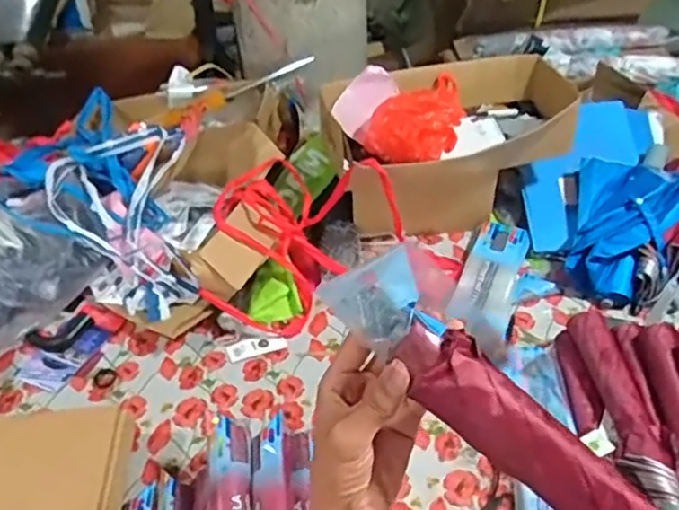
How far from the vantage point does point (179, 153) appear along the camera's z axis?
113.8 cm

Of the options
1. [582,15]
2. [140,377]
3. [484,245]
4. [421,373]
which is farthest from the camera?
[582,15]

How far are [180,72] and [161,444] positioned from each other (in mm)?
810

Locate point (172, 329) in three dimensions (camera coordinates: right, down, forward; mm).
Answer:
(-258, 118, 963)

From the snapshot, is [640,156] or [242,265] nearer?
[242,265]

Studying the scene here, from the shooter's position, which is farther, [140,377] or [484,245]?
[484,245]

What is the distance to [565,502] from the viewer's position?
359 mm

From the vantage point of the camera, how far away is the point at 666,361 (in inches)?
31.16

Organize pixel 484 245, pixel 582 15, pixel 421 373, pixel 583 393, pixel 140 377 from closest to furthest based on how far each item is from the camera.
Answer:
pixel 421 373 → pixel 583 393 → pixel 140 377 → pixel 484 245 → pixel 582 15

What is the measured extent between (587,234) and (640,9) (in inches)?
40.66

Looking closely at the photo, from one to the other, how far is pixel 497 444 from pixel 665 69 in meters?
1.228

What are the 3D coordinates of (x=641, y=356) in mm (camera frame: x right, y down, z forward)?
(412, 140, 827)

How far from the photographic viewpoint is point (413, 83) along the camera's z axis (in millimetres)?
1088

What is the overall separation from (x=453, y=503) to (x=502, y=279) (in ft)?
1.261

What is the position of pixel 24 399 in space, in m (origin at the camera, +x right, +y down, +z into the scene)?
(-0.460, 0.212, 0.910)

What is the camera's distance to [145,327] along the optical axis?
968 mm

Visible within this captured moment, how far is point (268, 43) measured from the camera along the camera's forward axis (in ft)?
4.407

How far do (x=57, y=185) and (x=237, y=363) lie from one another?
42.1cm

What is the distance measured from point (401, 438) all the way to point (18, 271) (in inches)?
31.32

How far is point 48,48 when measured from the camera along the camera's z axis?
8.503 ft

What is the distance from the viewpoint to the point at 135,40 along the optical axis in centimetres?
267.7

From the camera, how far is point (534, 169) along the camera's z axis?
1.113 m

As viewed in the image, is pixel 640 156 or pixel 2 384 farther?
pixel 640 156
